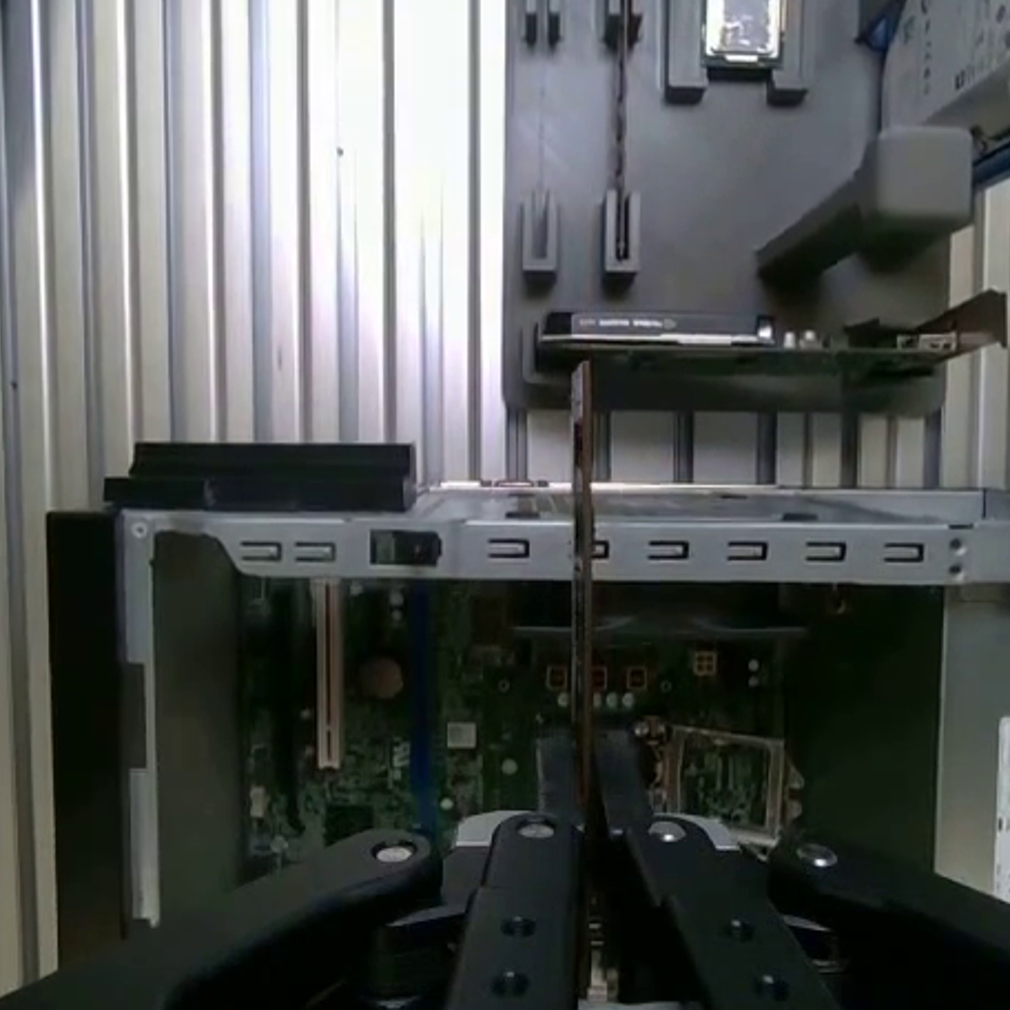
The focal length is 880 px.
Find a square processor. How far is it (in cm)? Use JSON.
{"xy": [743, 27], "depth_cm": 38.2}
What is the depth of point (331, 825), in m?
0.40
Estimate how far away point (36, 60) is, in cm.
39.6
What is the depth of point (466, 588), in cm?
39.9
